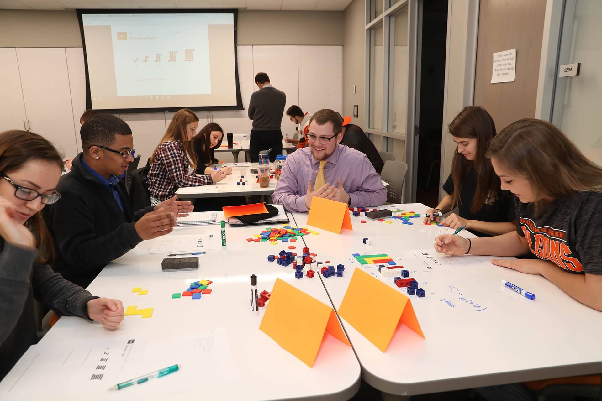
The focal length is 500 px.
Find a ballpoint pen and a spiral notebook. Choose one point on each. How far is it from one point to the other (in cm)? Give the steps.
Ballpoint pen: at (145, 377), depth ~ 101.2 cm
Spiral notebook: at (199, 219), depth ~ 197.2 cm
Difference across the image ~ 29.9 cm
Depth difference = 197.2 - 101.2 = 96.0 cm
Distance = sqrt(difference across the image**2 + depth difference**2) = sqrt(29.9**2 + 96.0**2) = 100.5 cm
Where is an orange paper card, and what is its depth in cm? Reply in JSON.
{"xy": [299, 321], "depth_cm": 110.5}
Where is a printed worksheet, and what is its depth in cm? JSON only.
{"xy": [184, 243], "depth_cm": 168.4}
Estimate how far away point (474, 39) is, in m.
2.63
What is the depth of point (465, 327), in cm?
115.4
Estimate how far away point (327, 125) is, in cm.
213.3
